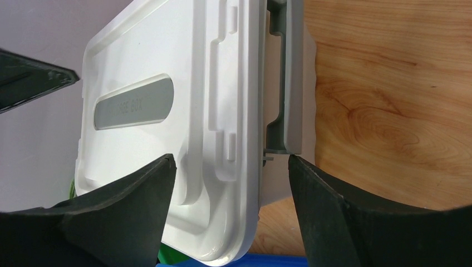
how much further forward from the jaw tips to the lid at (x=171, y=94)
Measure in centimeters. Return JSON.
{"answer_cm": 5.1}
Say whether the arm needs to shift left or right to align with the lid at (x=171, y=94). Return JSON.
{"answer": "left"}
